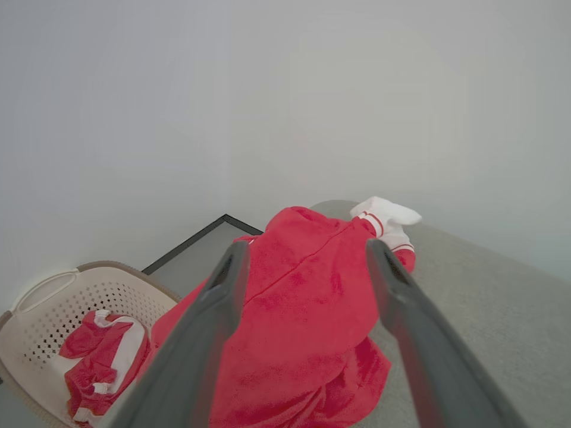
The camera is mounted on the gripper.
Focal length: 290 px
| the red garment near x=301, y=310 depth | 24.3 cm |
| d(the point at x=207, y=176, the beige perforated laundry basket near x=45, y=297) | 40.1 cm |
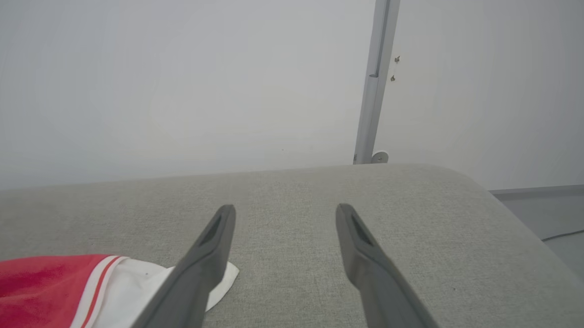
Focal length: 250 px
| the point at x=503, y=84 depth | 58.9 cm |
| d(the vertical metal rail near x=376, y=89, the garment near x=34, y=290) | 61.0 cm |
